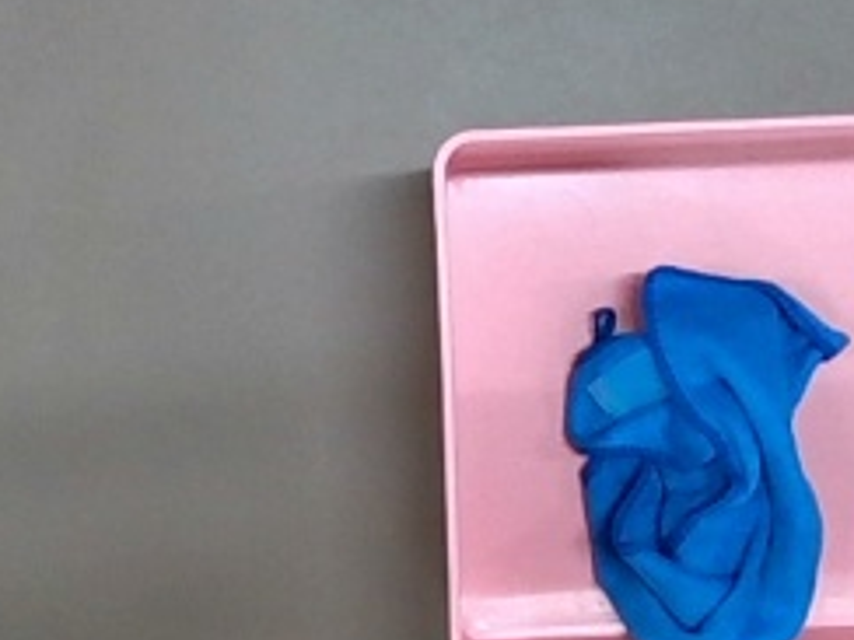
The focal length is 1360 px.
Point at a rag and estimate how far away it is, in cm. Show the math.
Position in the image: (705, 463)
Opposite edges: (577, 451), (807, 477)
Apparent size = √((807 − 577)² + (477 − 451)²) = 231 px
Physical size ≈ 9.9 cm
Depth = focal length × physical size ÷ apparent size = 1360 × 9.9 ÷ 231 = 58.3 cm
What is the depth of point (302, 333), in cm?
60.7
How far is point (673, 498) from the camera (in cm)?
59.9
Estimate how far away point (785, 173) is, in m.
0.591
